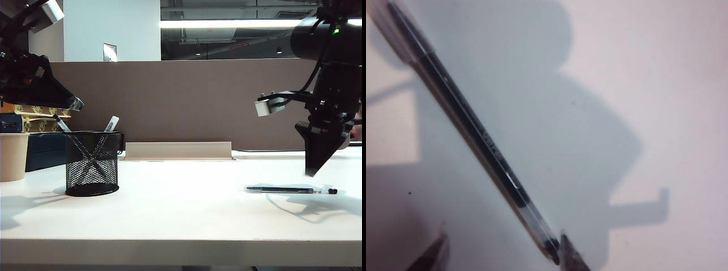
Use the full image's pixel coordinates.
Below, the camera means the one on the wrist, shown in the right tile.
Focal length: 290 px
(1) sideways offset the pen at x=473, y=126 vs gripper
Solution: left by 1.7 cm
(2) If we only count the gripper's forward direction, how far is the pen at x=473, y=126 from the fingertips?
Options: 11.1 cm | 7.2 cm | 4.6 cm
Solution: 4.6 cm
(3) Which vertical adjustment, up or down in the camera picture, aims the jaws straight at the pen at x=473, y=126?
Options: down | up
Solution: up
